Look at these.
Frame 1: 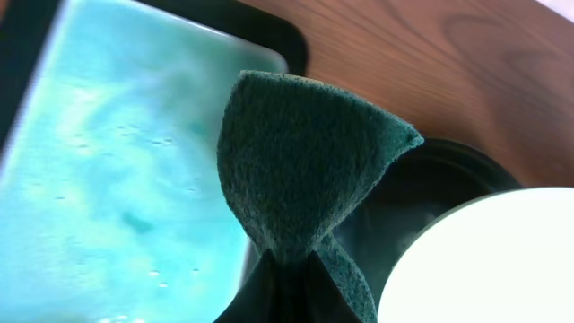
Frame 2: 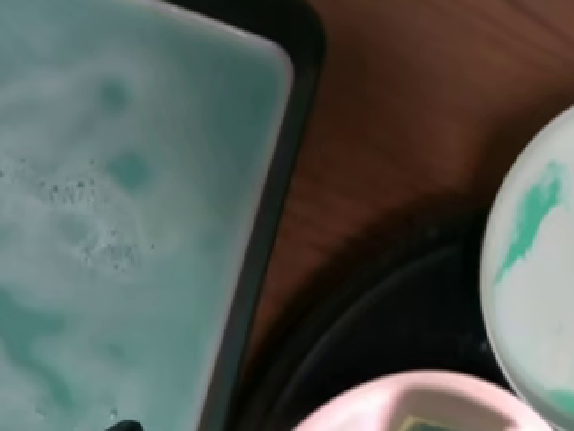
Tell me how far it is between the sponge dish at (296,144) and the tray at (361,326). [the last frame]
93 mm
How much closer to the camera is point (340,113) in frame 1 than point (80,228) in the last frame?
175 mm
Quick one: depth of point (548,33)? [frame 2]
343 mm
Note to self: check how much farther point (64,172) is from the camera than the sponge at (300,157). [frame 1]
110 mm
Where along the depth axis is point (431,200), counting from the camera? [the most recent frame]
302 mm
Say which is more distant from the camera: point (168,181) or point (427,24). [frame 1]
Point (427,24)
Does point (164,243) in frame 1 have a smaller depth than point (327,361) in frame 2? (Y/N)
Y
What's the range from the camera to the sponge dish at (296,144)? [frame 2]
283 mm
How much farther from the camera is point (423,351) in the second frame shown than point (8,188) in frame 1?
91 mm
